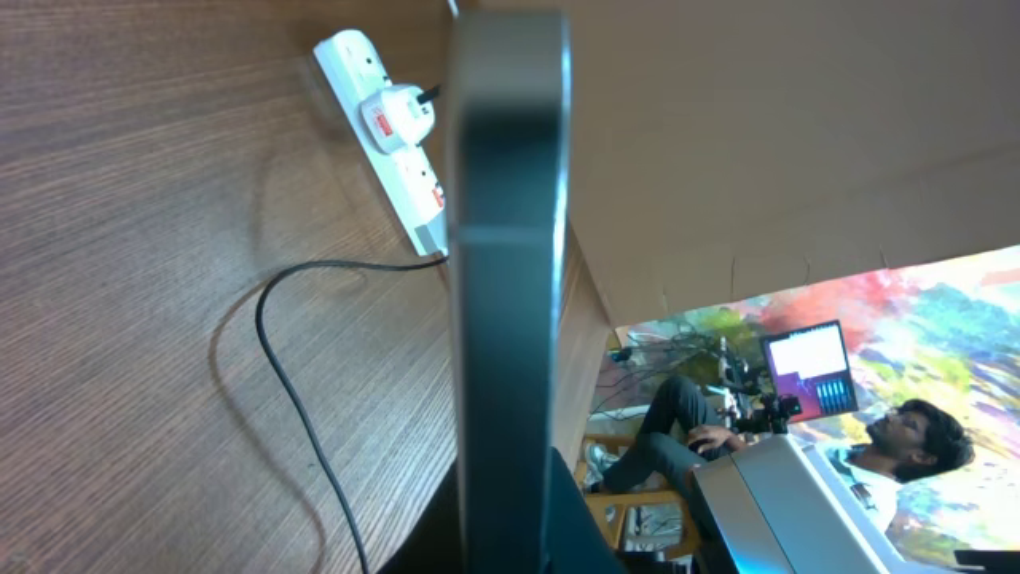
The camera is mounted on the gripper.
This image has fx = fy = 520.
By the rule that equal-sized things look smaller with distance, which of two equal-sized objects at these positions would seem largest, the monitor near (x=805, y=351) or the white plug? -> the white plug
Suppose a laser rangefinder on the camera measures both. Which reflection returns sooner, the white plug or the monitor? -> the white plug
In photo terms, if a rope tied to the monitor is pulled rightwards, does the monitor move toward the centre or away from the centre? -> away from the centre
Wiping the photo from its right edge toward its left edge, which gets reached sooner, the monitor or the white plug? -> the monitor
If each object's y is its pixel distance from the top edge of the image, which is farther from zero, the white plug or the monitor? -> the monitor
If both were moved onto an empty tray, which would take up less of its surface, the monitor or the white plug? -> the white plug
